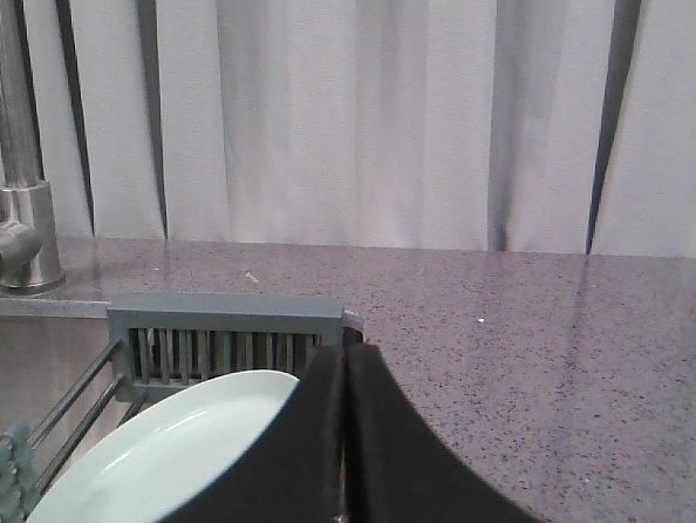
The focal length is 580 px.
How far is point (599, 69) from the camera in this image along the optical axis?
0.579 meters

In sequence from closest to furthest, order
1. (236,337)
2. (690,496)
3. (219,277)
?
(690,496)
(236,337)
(219,277)

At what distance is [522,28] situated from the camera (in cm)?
58.1

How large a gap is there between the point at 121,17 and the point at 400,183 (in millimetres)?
338

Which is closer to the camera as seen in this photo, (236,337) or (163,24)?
(236,337)

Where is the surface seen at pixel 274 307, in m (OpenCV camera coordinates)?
(-0.054, 0.034, 0.428)

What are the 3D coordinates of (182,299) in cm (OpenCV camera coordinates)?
(-12.7, 2.9, 44.3)

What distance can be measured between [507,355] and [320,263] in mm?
253

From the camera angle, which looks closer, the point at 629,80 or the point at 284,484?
the point at 284,484

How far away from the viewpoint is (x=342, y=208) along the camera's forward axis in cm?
64.8

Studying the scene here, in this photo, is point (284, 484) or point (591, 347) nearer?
point (284, 484)

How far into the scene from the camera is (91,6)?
576mm

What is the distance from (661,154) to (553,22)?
0.179m

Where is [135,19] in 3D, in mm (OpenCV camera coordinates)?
(-218, -249, 584)

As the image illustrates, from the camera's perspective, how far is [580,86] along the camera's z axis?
1.923ft

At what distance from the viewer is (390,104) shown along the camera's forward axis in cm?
61.4

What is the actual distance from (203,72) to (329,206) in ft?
0.645

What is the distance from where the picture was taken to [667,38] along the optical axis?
0.559 metres

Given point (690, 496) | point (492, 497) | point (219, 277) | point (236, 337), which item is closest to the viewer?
point (492, 497)

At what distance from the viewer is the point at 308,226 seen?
2.159 feet

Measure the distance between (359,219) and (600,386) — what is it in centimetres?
34.1

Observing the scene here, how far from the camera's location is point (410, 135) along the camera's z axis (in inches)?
24.51
